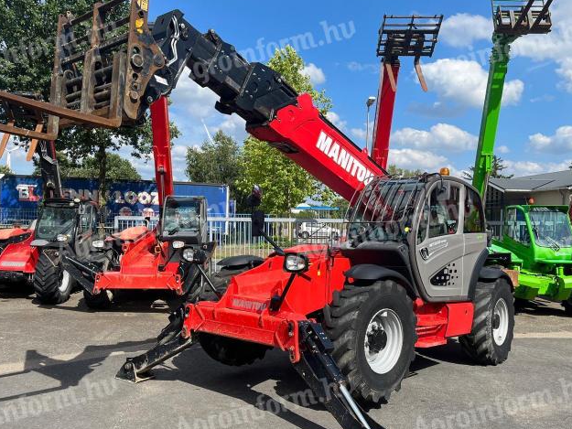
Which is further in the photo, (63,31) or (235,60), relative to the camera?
(235,60)

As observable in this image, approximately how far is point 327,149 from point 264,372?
3.23 meters

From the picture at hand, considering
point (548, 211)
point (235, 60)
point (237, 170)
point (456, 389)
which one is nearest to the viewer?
point (456, 389)

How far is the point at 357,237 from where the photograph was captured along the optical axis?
6936mm

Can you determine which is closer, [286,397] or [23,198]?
[286,397]

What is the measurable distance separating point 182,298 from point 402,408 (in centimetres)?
719

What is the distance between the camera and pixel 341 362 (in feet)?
16.5

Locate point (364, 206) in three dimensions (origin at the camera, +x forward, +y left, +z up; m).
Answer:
(7.34, -1.02, 0.11)

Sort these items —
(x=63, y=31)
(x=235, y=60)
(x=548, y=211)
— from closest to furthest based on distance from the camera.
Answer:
(x=63, y=31), (x=235, y=60), (x=548, y=211)

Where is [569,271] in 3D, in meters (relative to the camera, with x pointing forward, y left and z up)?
(11.53, -5.75, -1.16)

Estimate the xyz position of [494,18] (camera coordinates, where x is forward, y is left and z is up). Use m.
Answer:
(12.36, -4.50, 4.22)

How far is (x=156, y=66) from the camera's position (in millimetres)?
5506

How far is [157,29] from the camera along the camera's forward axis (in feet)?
21.7

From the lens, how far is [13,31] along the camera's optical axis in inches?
793

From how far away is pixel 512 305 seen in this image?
7801mm

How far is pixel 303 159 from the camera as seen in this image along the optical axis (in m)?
8.20

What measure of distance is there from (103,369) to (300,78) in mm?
22016

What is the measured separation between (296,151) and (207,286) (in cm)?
264

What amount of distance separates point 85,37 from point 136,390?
3663 mm

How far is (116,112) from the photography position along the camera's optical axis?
4.81 meters

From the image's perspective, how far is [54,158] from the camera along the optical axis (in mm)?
13749

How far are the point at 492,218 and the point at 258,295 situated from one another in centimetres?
1553

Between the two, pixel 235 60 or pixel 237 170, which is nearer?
pixel 235 60
